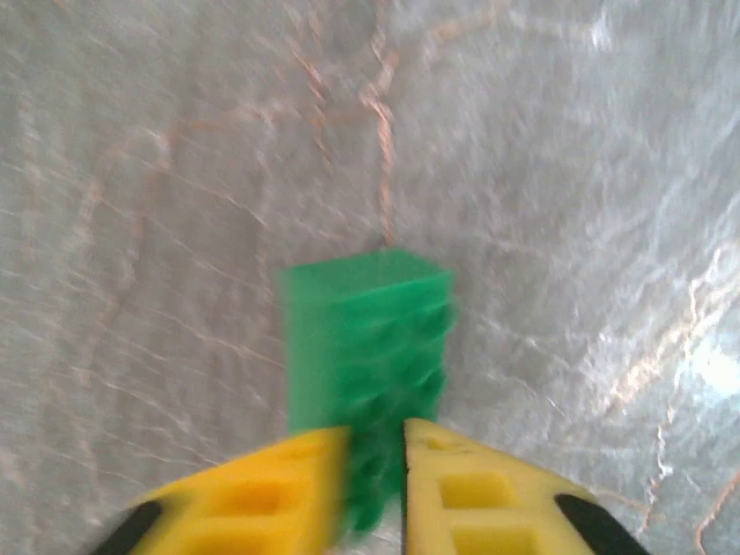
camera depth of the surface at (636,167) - 4.1 in
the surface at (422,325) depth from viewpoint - 3.9 in
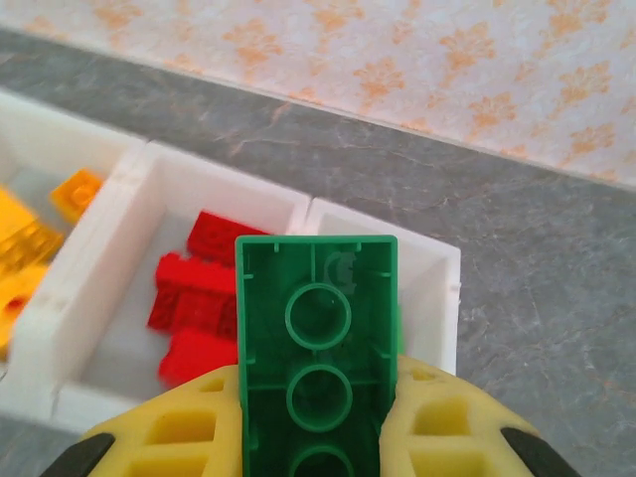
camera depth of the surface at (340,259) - 3.3 in
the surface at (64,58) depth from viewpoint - 15.2 in
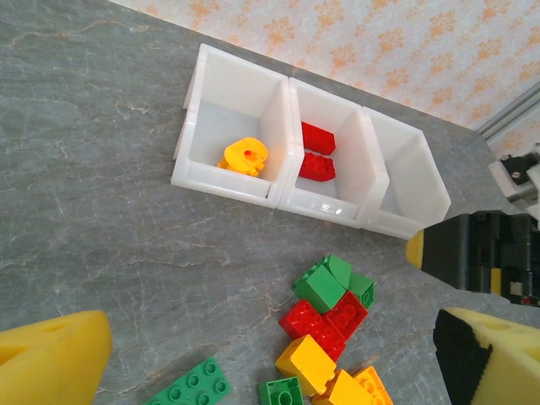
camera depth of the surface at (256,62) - 22.8 in
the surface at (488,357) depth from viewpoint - 2.8 in
